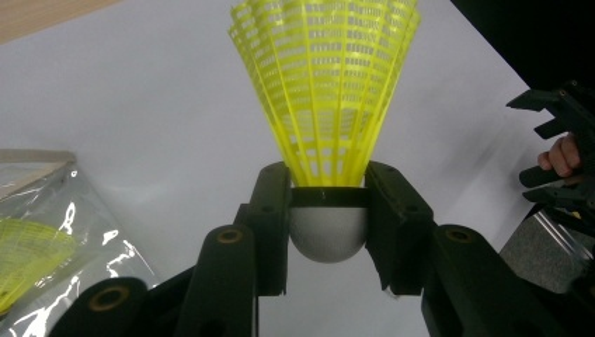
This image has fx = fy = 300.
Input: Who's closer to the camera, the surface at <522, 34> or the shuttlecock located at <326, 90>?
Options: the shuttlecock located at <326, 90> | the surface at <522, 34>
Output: the shuttlecock located at <326, 90>
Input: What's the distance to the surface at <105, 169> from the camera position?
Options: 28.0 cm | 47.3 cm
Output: 28.0 cm
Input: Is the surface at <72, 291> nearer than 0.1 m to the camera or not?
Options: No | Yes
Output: No
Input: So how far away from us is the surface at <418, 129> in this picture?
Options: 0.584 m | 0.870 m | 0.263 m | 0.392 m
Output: 0.392 m
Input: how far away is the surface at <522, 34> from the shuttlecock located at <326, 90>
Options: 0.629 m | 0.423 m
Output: 0.629 m
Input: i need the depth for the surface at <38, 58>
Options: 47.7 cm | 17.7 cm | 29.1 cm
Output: 29.1 cm
